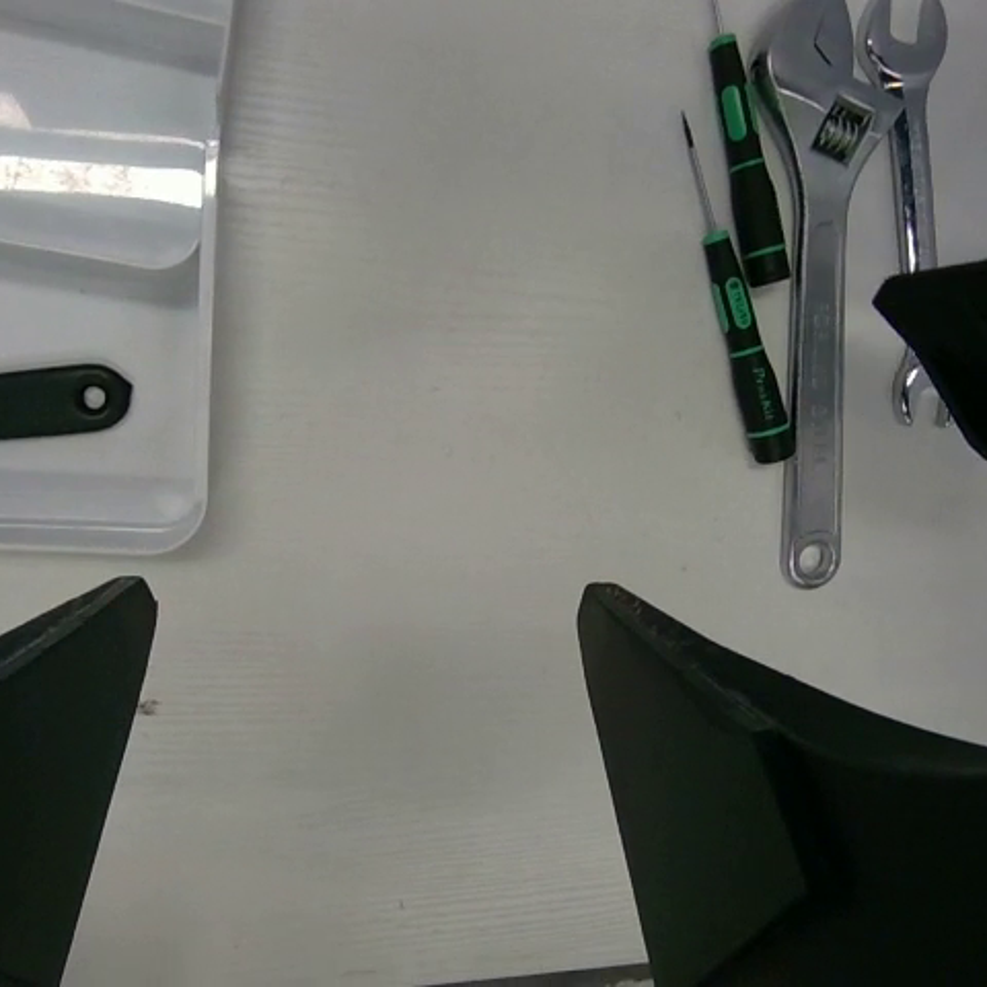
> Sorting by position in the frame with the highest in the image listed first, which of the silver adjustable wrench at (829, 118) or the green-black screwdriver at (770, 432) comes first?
the silver adjustable wrench
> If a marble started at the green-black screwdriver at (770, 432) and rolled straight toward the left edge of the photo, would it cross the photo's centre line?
yes
